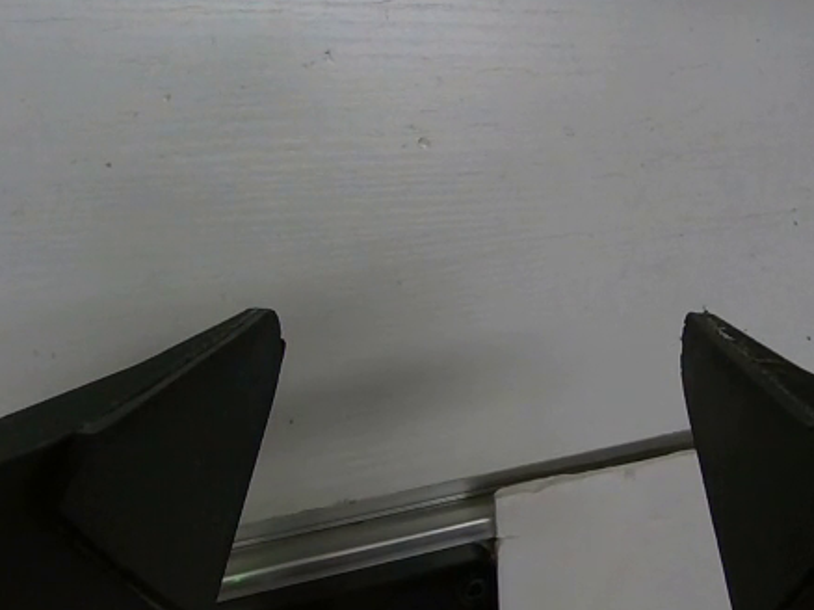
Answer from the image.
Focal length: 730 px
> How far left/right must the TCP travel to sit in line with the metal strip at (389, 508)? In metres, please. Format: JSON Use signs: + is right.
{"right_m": -0.039}
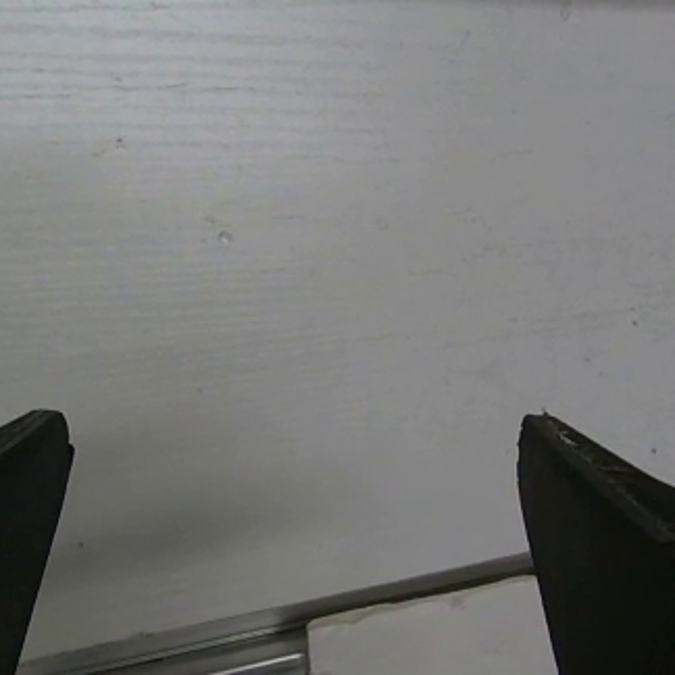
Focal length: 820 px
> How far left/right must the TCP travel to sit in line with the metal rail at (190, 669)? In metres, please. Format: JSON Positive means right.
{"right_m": -0.039}
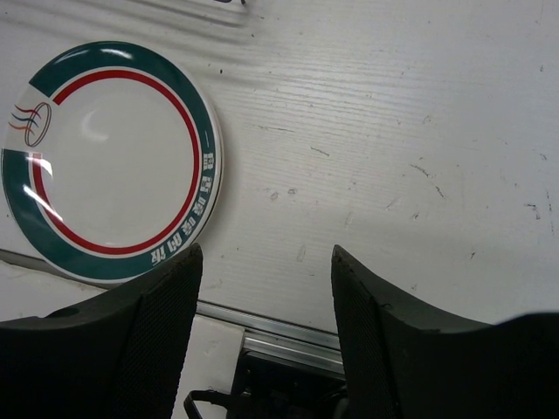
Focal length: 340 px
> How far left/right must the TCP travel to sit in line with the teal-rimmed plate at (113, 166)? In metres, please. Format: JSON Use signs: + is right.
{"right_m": -0.142}
